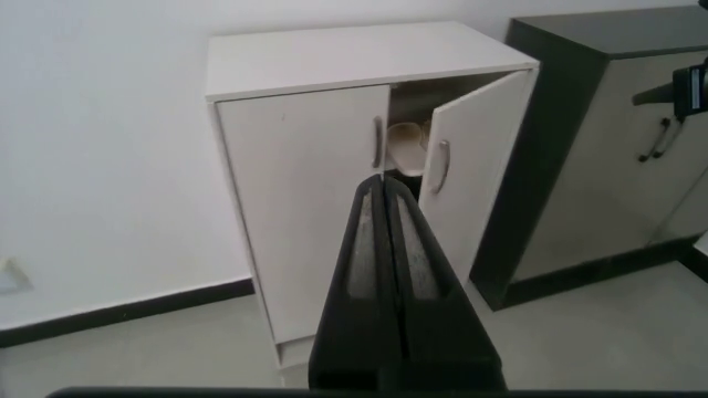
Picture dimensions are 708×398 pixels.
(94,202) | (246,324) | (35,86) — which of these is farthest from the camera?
(246,324)

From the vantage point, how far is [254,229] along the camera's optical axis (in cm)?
60.3

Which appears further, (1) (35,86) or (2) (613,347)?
(2) (613,347)

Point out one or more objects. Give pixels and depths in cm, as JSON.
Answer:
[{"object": "slipper", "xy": [405, 135], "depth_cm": 73.9}, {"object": "cabinet", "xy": [299, 188], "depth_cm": 57.8}, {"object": "ajar door", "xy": [476, 166], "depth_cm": 66.0}]

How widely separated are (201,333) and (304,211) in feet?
2.101

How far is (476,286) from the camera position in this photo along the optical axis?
3.720ft

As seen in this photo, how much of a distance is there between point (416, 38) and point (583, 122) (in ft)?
1.152

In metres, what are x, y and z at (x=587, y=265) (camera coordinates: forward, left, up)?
(1.124, -0.741, -0.193)

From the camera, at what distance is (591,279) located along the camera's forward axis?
1.203 metres

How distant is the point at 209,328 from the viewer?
3.389ft

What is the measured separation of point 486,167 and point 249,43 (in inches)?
18.74

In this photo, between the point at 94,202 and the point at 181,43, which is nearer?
the point at 181,43

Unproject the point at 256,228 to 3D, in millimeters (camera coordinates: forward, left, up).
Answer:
(602, 158, -40)

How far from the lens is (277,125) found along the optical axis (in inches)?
19.59

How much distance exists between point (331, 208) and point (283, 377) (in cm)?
56.7

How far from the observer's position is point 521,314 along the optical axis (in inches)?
43.55

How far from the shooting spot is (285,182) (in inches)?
22.18

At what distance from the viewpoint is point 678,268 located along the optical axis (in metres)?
1.277
